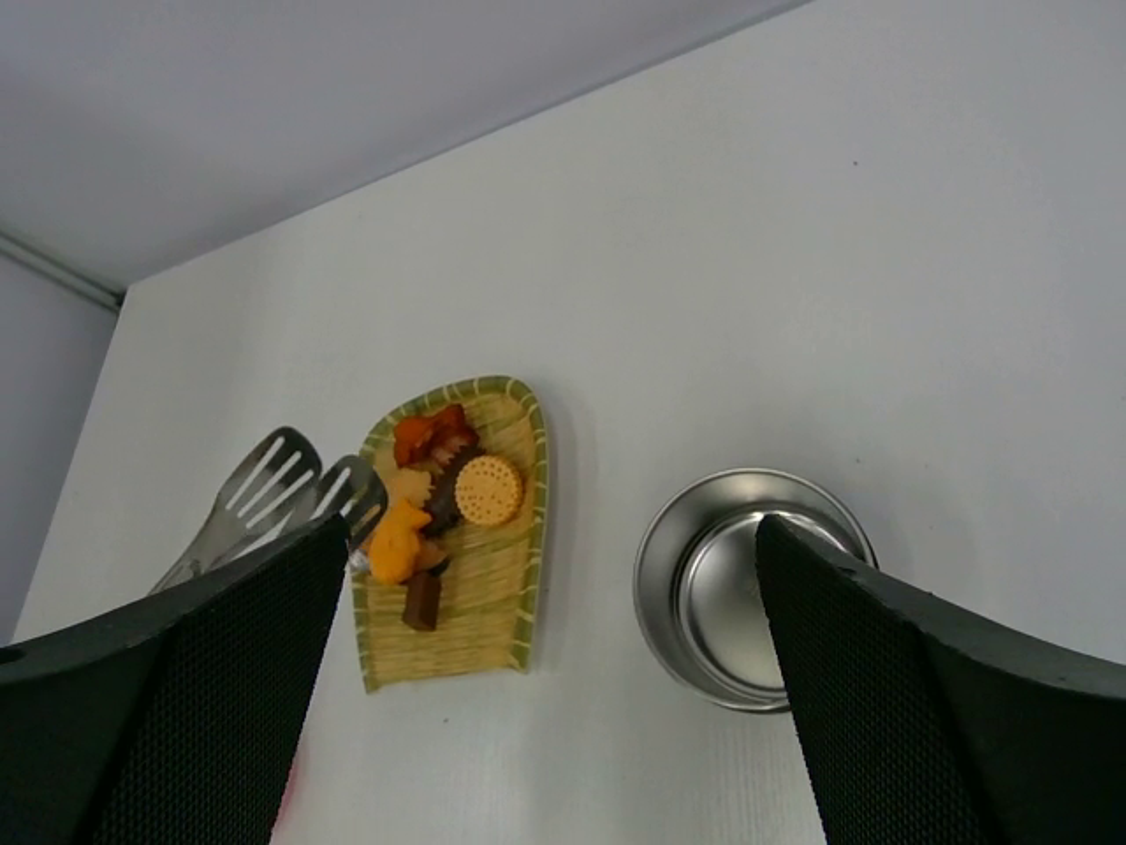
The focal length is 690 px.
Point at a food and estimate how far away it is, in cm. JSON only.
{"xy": [489, 488], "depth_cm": 46.7}
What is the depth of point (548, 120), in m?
0.646
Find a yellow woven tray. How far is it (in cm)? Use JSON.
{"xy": [489, 585], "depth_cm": 45.5}
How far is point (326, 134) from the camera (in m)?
0.712
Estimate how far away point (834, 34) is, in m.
0.525
